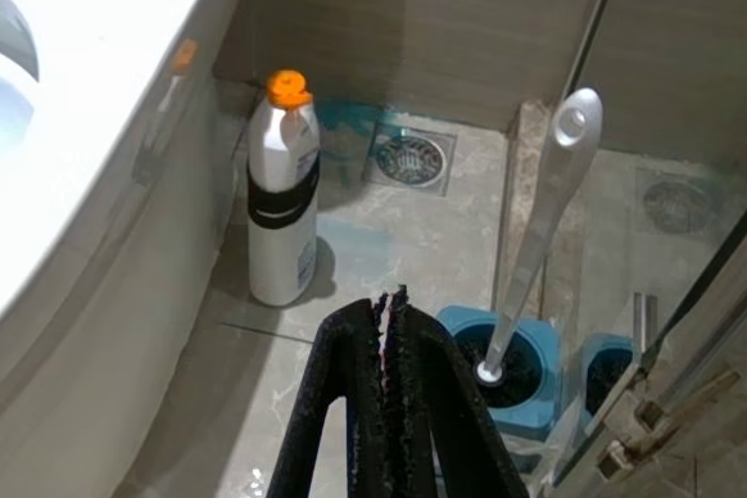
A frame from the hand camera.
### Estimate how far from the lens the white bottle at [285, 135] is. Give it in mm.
684 millimetres

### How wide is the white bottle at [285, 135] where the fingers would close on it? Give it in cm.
6.0 centimetres

